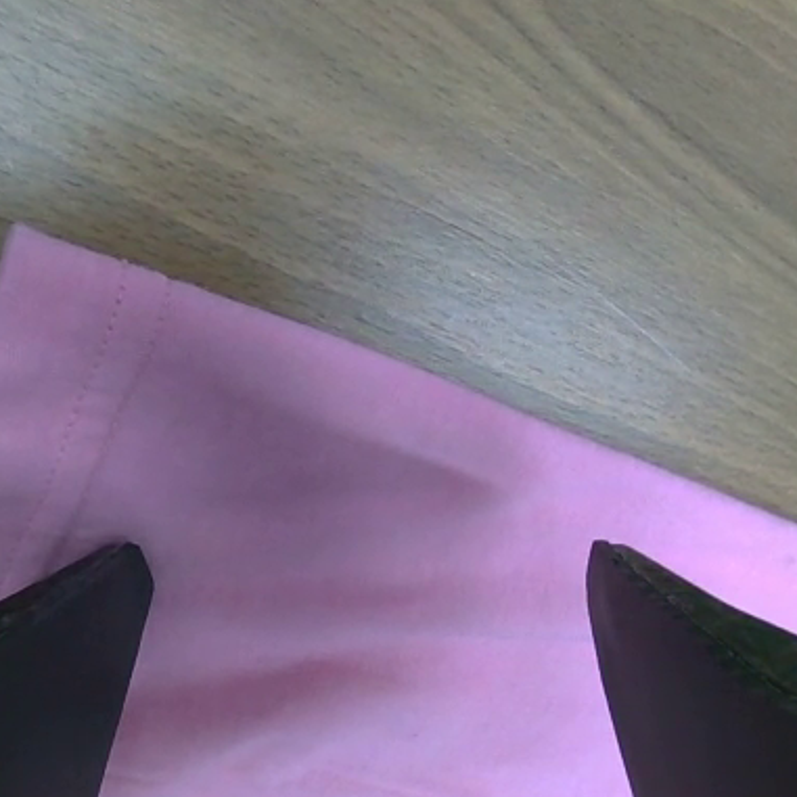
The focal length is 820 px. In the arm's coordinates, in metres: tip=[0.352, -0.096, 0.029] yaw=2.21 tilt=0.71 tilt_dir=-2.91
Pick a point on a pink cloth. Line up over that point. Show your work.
Pink cloth: pixel (352, 542)
Spot straight below the gripper: (344, 537)
Gap right in the image ≈ 0.002 m
Gap up in the image ≈ -0.002 m
Image right, in the arm's axes = (cos(yaw), sin(yaw)) = (cos(2.21), sin(2.21)) = (-0.597, 0.803)
Image up, in the arm's axes = (-sin(yaw), cos(yaw)) = (-0.803, -0.597)
Move = gap right × image right + gap up × image up = 0.002 × (-0.597, 0.803) + (-0.002) × (-0.803, -0.597) = (0.000, 0.003) m
New position = tip + move = (0.352, -0.096) + (0.000, 0.003) = (0.352, -0.093) m
Length of the move = √(0.000² + 0.003²) = 0.003 m
Lined up already (within 0.02 m)? 0.003 < 0.02, so yes
